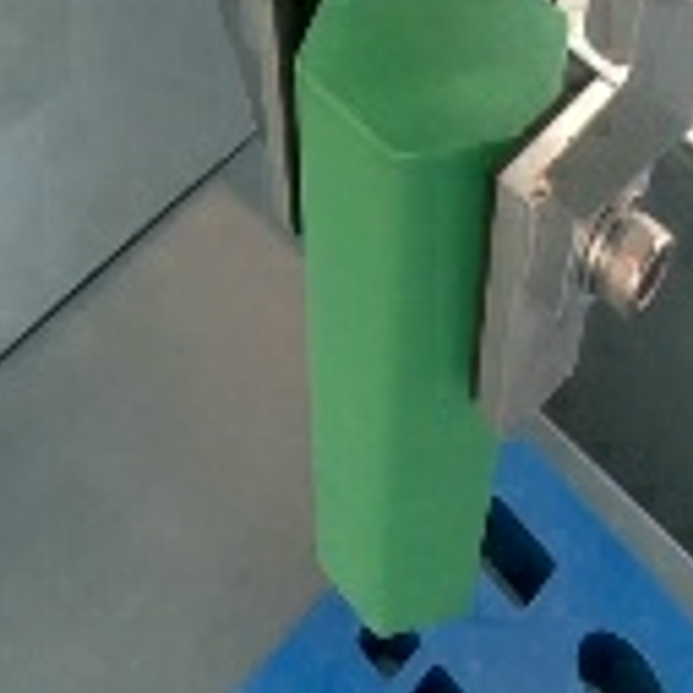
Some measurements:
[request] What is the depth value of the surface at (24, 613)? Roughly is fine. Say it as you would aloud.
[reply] Forty-five centimetres.
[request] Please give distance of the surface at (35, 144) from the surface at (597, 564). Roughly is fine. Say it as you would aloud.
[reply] Thirty-eight centimetres.
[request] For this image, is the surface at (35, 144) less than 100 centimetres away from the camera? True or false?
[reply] True.
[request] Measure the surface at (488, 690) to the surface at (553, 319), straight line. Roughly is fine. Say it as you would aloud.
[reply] Twenty-eight centimetres.
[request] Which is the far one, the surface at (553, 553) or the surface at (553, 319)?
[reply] The surface at (553, 553).
